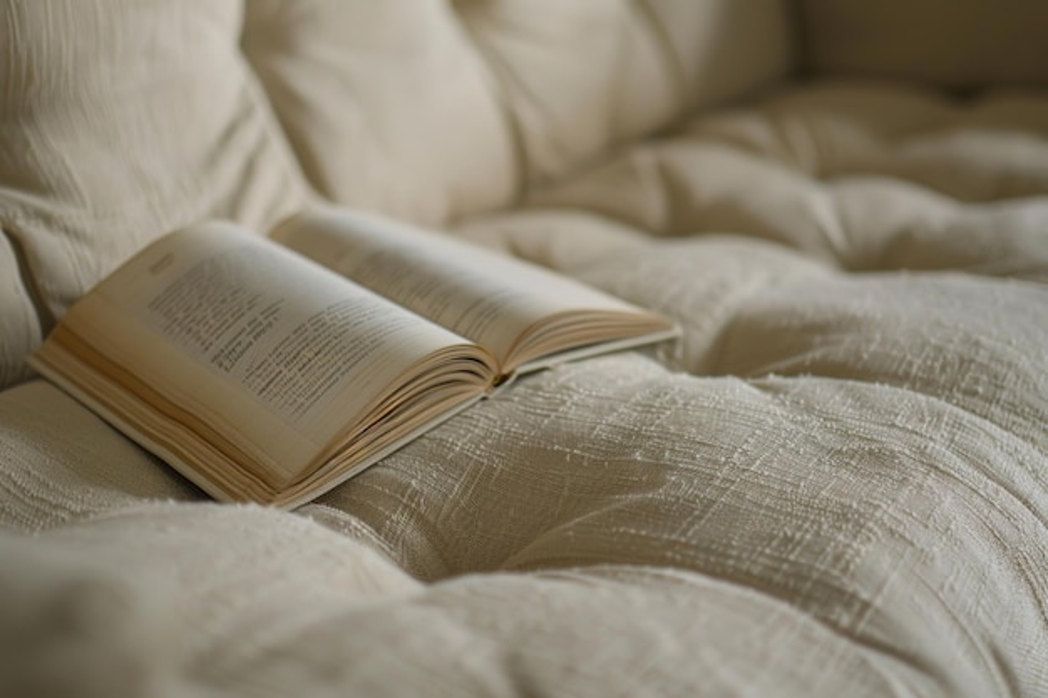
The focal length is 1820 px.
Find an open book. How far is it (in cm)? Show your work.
Location: (317, 343)
Edge pixels: (35, 369), (663, 318)
Apparent size = sqrt((663 - 35)**2 + (369 - 318)**2) = 630 px
True size ~ 29.0 cm
Depth = focal length * true size / apparent size = 1820 * 29.0 / 630 = 83.8 cm
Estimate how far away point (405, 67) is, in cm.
111.1
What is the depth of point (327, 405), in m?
0.789
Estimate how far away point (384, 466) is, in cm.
79.8
